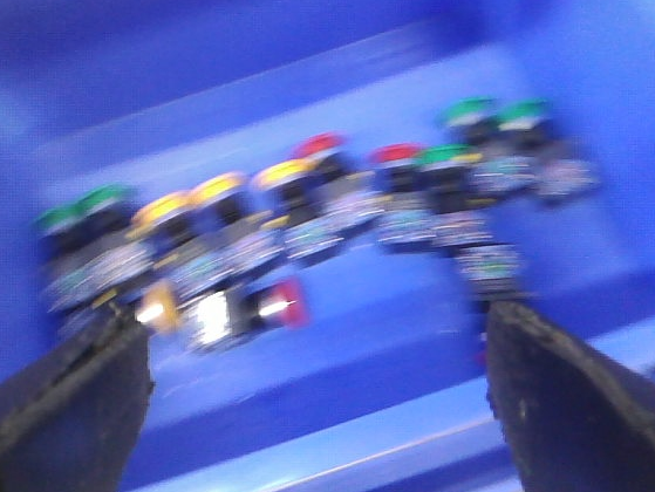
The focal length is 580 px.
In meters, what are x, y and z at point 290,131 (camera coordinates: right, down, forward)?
(-0.030, -0.091, 0.452)

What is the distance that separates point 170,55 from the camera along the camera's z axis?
0.42 metres

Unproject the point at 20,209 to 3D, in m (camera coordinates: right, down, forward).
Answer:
(-0.218, -0.026, 0.407)

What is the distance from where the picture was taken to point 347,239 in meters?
0.42

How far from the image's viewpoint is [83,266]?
395 mm

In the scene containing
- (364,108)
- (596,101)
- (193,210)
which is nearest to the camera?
(596,101)

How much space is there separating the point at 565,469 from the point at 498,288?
29.5cm

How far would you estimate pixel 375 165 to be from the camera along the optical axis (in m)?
0.43

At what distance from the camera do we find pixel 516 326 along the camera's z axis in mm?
102

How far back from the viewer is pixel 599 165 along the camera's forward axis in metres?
0.40

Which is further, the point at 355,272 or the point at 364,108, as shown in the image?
the point at 364,108

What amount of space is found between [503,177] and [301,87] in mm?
177

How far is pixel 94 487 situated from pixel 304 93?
405mm

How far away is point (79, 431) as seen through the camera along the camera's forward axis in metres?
0.09

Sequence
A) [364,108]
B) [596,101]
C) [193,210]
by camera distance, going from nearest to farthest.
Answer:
[596,101] → [193,210] → [364,108]

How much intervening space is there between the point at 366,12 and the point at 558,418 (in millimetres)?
413

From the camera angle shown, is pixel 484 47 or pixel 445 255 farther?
pixel 484 47

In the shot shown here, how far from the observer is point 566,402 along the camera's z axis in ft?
0.28

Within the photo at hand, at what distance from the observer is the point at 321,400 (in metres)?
0.39

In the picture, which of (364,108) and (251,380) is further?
(364,108)

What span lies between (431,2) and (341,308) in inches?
10.15

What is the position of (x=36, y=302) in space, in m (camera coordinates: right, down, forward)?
(-0.194, 0.038, 0.386)

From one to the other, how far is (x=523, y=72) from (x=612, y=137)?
10.1 cm
